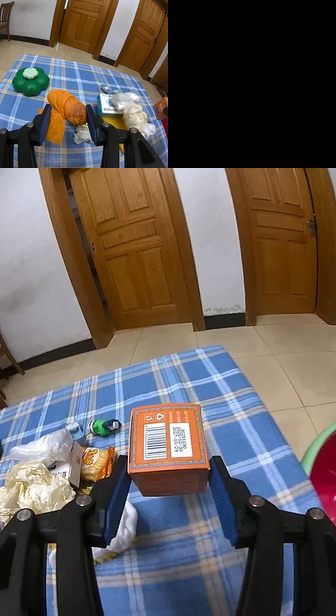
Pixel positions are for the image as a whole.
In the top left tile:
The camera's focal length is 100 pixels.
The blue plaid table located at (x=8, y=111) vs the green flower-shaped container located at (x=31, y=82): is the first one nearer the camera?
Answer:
Yes.
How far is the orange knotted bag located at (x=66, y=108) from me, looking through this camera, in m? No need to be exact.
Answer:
About 0.11 m from the camera.
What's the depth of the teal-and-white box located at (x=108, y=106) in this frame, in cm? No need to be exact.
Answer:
It's about 20 cm away.
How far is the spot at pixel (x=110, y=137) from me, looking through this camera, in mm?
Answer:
65 mm, roughly.
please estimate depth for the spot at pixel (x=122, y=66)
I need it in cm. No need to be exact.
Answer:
The depth is 202 cm.
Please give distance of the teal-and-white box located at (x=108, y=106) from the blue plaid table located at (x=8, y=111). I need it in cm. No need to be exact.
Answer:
That's roughly 21 cm.
